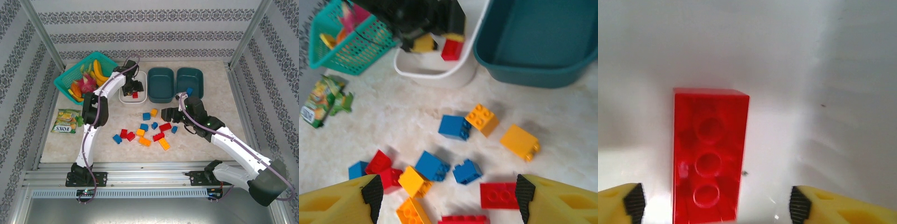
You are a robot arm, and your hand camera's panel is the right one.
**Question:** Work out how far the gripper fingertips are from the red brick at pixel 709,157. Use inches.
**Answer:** approx. 0.6 inches

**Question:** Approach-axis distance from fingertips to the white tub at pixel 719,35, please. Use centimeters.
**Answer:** approx. 4.4 centimeters

